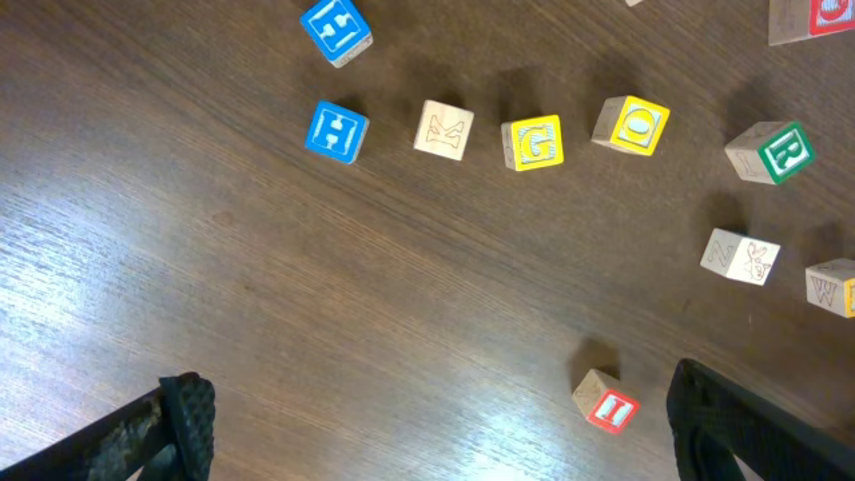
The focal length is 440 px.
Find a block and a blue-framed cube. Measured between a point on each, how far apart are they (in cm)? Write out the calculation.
Block: at (633, 119), depth ≈ 26.9 cm
Blue-framed cube: at (339, 126), depth ≈ 26.2 cm
Gap in the image plane ≈ 18.2 cm
Depth gap = 26.9 − 26.2 = 0.7 cm
Total distance = √(gap in the image plane² + depth gap²) = √(18.2² + 0.7²) = 18.2 cm
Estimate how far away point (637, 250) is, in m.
0.323
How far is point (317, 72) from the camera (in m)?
0.282
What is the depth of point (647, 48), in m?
0.289
